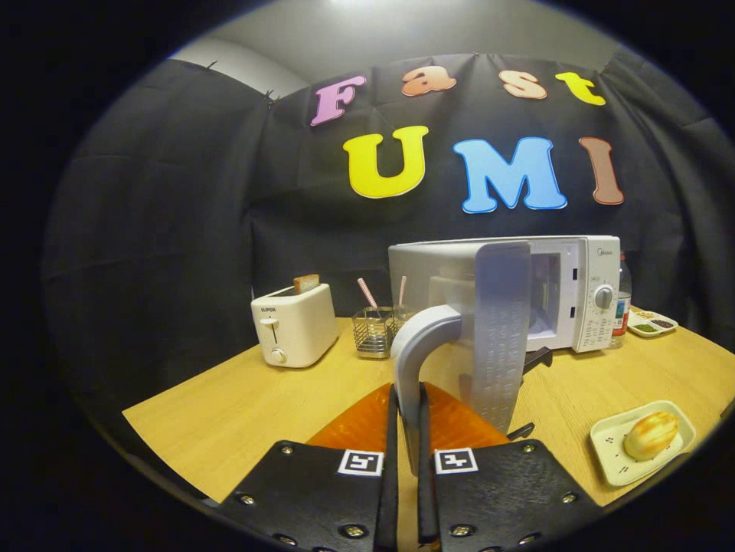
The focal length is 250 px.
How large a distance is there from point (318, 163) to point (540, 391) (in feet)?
3.366

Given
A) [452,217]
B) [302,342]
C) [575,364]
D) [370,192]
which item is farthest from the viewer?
[370,192]

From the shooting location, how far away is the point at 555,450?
0.148 m

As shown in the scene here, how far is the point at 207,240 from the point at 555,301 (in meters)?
1.053

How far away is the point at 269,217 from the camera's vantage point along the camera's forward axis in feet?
3.122

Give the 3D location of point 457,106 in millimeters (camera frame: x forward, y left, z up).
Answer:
(665, -287, 711)

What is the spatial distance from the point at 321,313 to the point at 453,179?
1.968 ft

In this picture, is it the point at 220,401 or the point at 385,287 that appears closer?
the point at 220,401

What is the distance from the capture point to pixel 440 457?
6.0cm

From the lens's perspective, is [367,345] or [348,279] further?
[348,279]

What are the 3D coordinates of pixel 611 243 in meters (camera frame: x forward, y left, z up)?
(0.264, -0.397, 0.070)

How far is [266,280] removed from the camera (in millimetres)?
986

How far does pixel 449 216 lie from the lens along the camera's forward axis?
2.377 feet

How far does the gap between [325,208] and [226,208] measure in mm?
422

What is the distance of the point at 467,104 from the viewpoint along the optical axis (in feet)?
2.128

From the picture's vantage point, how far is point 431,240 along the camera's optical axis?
756 millimetres

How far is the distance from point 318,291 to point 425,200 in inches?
18.27

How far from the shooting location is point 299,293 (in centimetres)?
54.7

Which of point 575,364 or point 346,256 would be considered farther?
point 346,256

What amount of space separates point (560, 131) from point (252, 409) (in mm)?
1209

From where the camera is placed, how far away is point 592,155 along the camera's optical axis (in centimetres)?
49.0

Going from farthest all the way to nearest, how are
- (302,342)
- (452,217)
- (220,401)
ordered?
(452,217) > (302,342) > (220,401)

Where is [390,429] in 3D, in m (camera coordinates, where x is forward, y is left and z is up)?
(0.087, -0.007, -0.074)
